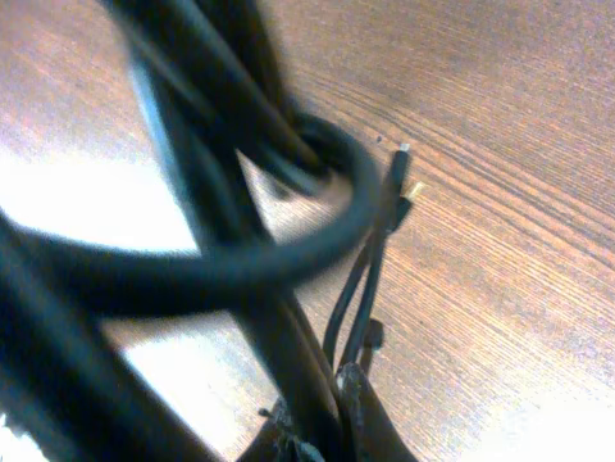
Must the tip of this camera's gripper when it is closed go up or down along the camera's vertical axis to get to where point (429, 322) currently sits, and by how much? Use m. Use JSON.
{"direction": "down", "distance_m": 0.033}

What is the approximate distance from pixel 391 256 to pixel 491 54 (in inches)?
6.63

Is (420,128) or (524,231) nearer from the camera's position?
(524,231)

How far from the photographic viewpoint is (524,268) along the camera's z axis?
27.6 cm

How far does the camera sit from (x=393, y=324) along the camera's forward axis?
31.2cm

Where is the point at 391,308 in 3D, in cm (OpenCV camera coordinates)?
(6.4, 5.9, 31.4)

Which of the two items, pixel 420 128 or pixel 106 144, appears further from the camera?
pixel 106 144

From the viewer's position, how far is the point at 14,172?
551mm

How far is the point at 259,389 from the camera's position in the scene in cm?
35.8

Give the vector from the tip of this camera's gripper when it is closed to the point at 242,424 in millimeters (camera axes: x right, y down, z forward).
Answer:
(-61, 131, 266)

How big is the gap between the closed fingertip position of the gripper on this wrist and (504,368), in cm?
22.9

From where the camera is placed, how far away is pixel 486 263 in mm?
287

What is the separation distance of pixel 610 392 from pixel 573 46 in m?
0.23

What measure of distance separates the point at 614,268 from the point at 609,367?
6.2 cm

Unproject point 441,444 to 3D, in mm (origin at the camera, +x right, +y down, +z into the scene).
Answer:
(95, 151, 287)

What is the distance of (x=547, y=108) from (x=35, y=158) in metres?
0.57

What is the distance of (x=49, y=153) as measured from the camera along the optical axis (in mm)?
523

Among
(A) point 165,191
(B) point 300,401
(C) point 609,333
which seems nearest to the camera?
(B) point 300,401

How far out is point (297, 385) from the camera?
0.08 metres

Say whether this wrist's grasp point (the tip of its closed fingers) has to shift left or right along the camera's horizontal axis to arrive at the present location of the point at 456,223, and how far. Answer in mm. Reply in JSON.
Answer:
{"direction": "right", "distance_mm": 104}

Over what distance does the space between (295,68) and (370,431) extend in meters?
0.36

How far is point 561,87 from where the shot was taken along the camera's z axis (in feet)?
0.91

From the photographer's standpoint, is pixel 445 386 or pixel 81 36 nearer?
pixel 445 386

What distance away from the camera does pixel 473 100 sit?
303 mm

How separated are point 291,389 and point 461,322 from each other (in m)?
0.24

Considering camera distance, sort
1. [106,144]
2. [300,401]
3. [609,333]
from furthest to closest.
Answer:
[106,144]
[609,333]
[300,401]

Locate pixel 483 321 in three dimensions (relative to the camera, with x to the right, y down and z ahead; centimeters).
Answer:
(12.4, 6.3, 28.4)
